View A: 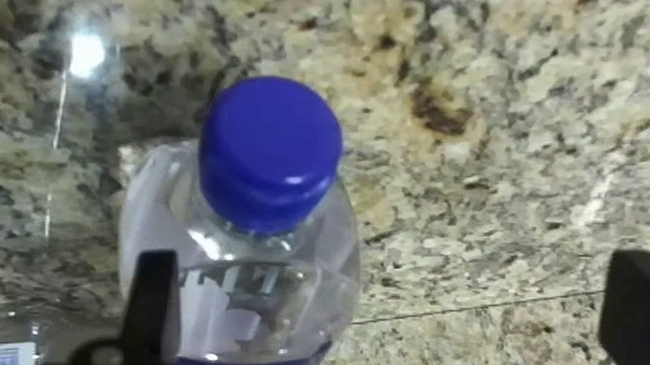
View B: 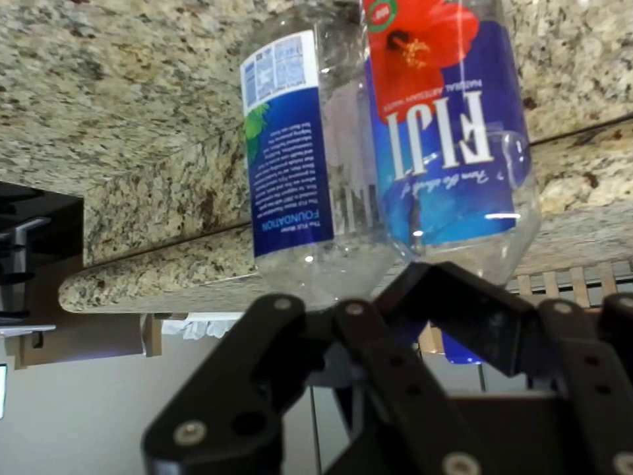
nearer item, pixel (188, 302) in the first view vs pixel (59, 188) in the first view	pixel (188, 302) in the first view
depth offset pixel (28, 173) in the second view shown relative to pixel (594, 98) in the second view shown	204mm
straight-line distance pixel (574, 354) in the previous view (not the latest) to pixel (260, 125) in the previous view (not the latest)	250mm
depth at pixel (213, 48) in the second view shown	277mm
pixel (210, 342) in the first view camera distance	192mm
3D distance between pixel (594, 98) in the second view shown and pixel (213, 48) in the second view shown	203mm
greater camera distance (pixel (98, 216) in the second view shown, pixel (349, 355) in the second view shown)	pixel (98, 216) in the second view shown
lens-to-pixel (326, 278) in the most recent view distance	222mm
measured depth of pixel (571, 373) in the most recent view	89mm
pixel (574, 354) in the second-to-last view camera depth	362mm
